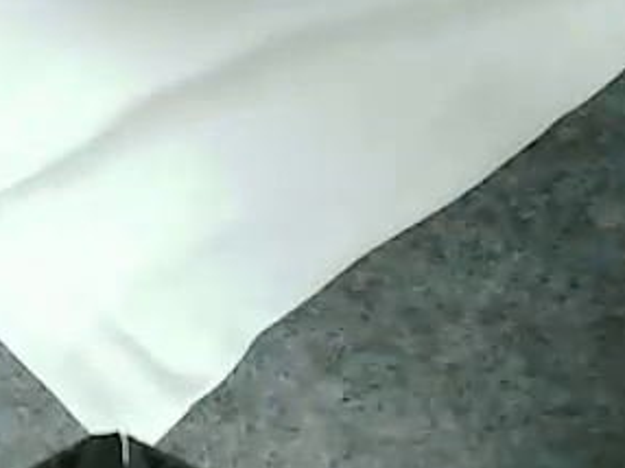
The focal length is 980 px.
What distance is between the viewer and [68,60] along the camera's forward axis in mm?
190

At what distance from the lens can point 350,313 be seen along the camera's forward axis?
0.210m

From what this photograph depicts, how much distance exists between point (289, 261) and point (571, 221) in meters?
0.057

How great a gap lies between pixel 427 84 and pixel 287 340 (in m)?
0.059

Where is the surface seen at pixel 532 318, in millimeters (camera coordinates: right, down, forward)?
(45, 18, 213)

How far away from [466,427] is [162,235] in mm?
79

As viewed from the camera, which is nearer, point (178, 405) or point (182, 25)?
point (182, 25)

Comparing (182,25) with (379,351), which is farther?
(379,351)

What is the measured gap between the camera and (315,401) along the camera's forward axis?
8.45 inches

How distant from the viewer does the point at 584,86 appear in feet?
0.657

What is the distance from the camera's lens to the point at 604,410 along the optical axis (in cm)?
22.0

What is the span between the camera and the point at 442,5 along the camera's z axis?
19.4cm

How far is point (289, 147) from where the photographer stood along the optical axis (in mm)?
199

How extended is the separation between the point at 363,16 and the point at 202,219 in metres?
0.050

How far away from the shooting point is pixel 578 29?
197mm

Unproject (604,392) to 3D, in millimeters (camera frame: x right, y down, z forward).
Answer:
(62, 34, 219)

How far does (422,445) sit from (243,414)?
0.131ft

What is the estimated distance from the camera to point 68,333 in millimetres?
204

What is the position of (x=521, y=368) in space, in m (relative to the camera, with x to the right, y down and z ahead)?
(0.044, 0.029, 0.216)

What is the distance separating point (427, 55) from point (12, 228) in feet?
0.292
